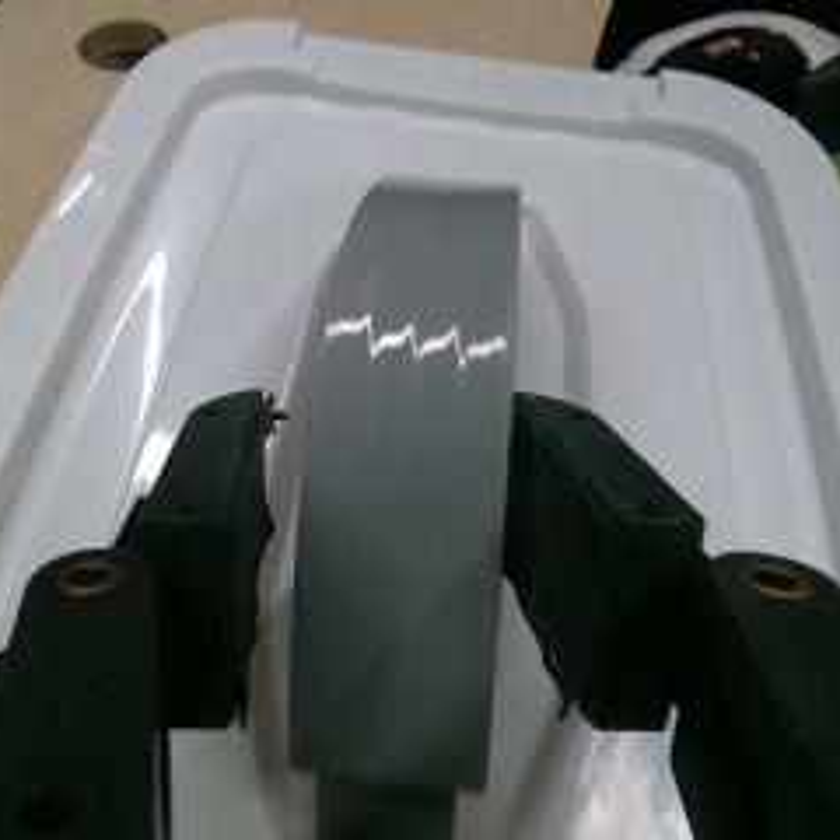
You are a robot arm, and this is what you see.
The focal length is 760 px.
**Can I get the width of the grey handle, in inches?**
1.0

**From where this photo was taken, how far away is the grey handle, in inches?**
3.8

